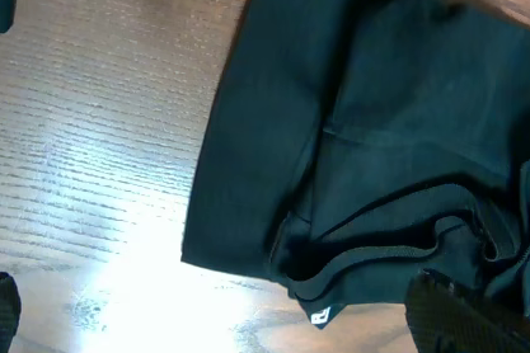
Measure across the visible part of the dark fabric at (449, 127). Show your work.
True size ≈ 19.1 cm
Endpoints: (371, 301), (499, 19)
Size in the image = sqrt((499 - 371)^2 + (301 - 19)^2) = 310 px
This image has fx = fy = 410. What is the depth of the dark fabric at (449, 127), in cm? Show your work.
Distance from the camera = focal length * true size / size in the image = 410 * 19.1 / 310 = 25.3 cm
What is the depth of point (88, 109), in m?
0.237
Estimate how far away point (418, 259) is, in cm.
26.7
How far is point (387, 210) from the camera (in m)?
0.265
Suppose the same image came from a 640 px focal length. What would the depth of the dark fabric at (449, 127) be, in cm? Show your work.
Distance from the camera = focal length * true size / size in the image = 640 * 19.1 / 310 = 39.4 cm
